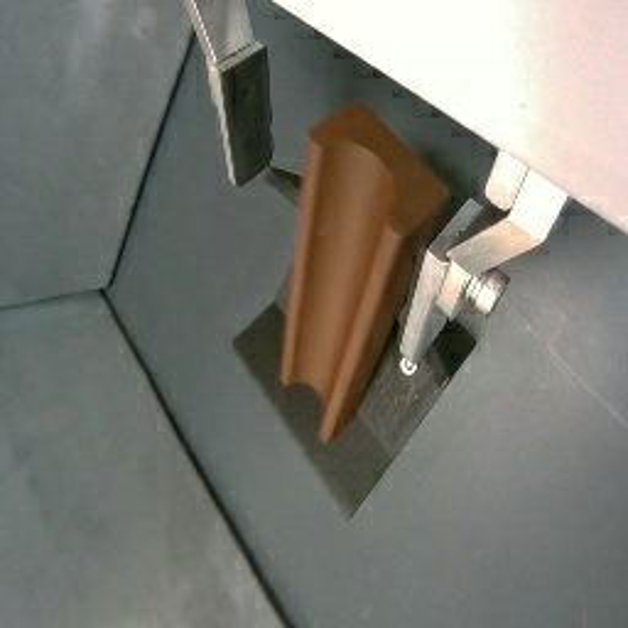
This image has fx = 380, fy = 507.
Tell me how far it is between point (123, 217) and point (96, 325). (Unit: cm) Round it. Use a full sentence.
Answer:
Between point (123, 217) and point (96, 325), the distance is 9 cm.
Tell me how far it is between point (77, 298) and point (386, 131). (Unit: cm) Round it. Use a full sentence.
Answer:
Between point (77, 298) and point (386, 131), the distance is 39 cm.
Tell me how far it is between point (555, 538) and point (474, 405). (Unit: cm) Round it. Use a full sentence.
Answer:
Between point (555, 538) and point (474, 405), the distance is 7 cm.
